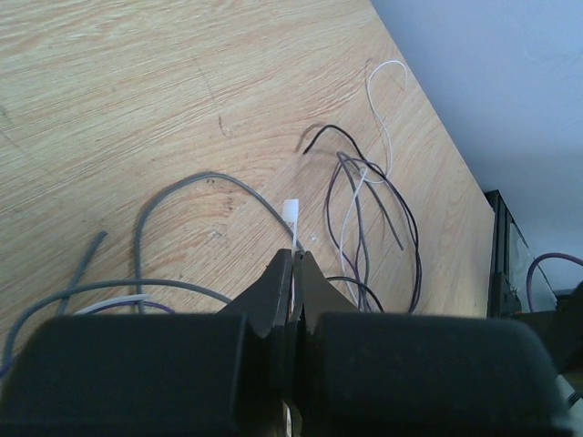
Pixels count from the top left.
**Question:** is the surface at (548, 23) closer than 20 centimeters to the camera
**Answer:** No.

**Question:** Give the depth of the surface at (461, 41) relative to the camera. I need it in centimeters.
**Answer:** 56.3 centimeters.

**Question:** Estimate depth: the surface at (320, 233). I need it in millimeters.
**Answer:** 279 millimeters.

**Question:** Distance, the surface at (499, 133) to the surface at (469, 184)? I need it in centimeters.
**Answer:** 13.0 centimeters.

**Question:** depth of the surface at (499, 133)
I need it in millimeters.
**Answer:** 620 millimeters.

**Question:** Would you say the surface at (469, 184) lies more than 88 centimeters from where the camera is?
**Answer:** No.

